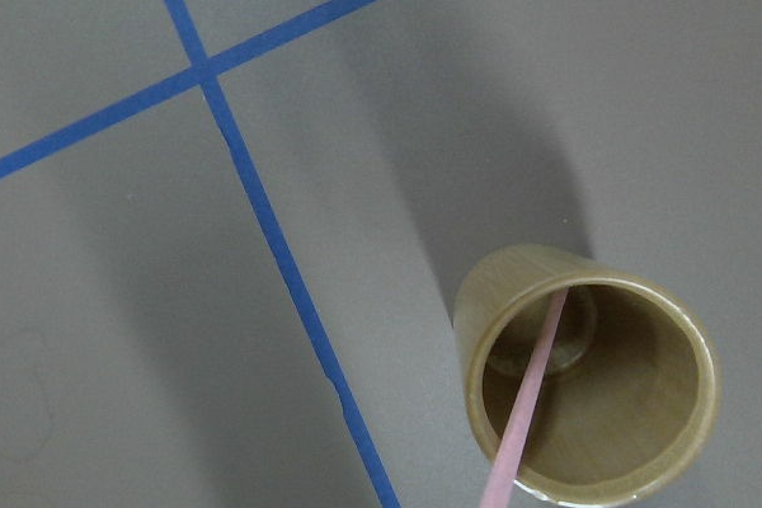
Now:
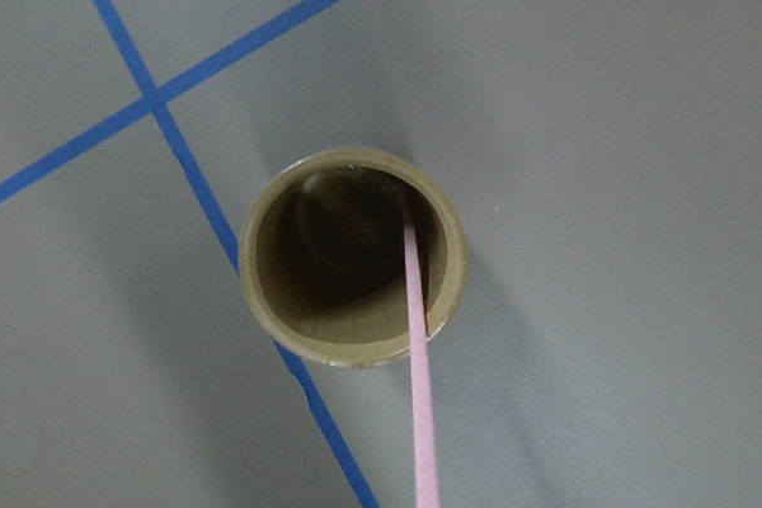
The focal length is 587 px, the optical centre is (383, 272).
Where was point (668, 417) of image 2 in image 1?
[724, 455]
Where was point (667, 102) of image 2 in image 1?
[759, 122]
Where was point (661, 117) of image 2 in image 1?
[751, 138]
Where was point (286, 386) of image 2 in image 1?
[319, 390]
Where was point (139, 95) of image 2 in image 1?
[187, 64]
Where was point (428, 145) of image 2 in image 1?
[498, 146]
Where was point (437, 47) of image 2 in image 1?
[518, 41]
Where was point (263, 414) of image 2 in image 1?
[292, 418]
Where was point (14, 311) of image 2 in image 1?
[31, 286]
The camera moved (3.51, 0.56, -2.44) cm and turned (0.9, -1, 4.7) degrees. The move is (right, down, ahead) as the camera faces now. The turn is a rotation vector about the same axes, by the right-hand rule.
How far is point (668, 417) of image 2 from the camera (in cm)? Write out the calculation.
Match in image 1: (724, 455)
Lens distortion: small
Without the rotation = (724, 455) rotated by (-0.9, 1, -4.7) degrees = (754, 438)
Disparity in x = 754 - 668 = 86 px
Pixels from centre = 754 - 383 = 371 px
Depth = (focal length * move right - pixels from centre * move ahead) / disparity = (587 * 3.51 - 371 * (-2.44)) / 86 = (2060.37 - (-905.24)) / 86 = 2965.61 / 86 = 34.5 cm
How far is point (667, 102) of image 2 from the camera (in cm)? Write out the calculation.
Match in image 1: (759, 122)
Lens distortion: small
Without the rotation = (759, 122) rotated by (-0.9, 1, -4.7) degrees = (759, 99)
Disparity in x = 759 - 667 = 92 px
Pixels from centre = 759 - 383 = 376 px
Depth = (focal length * move right - pixels from centre * move ahead) / disparity = (587 * 3.51 - 376 * (-2.44)) / 92 = (2060.37 - (-917.44)) / 92 = 2977.81 / 92 = 32.4 cm
